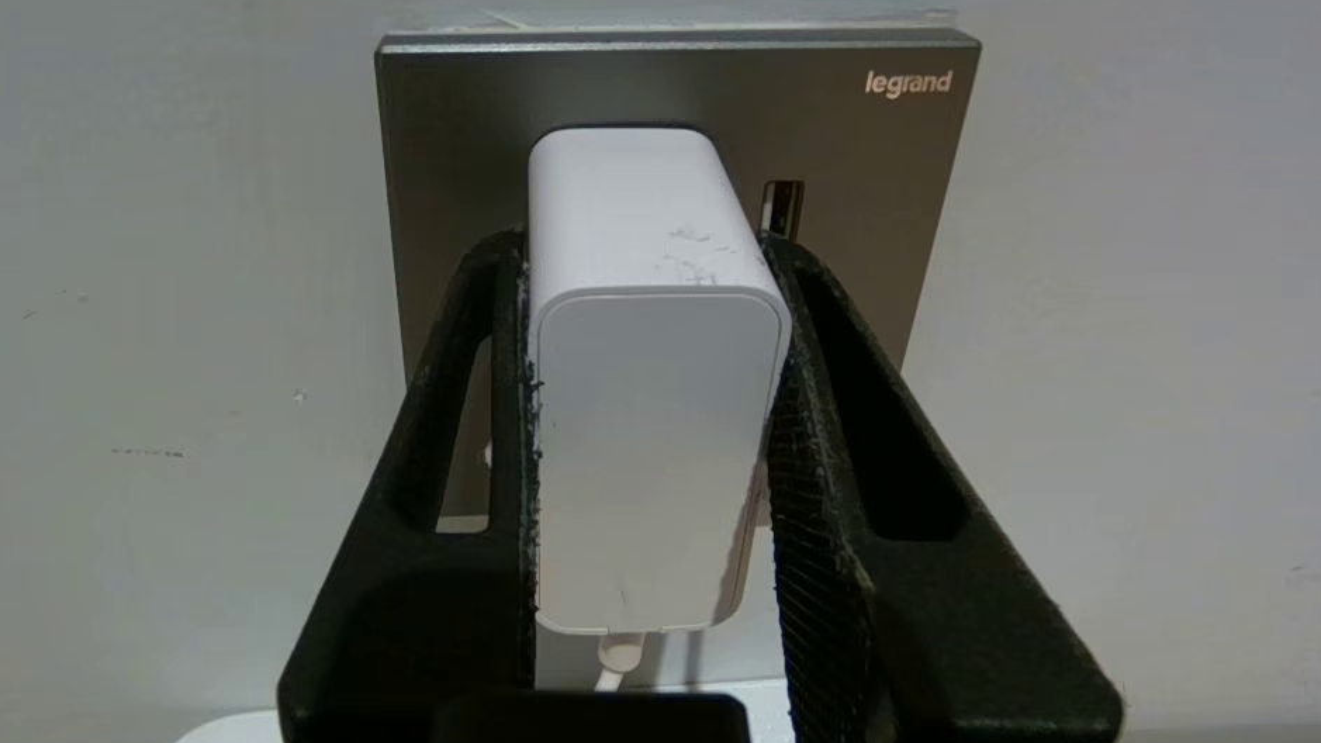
Prompt: Does the adapter measure less than 2 inches from side to side? (yes/no)
Response: yes

Prompt: Say the depth of the adapter.
Response: 4.1 inches

Prompt: What would a ruler say the adapter is, lengthwise?
Response: 2.9 inches

Prompt: How far does the camera sit from the wall socket?
Response: 5.6 inches

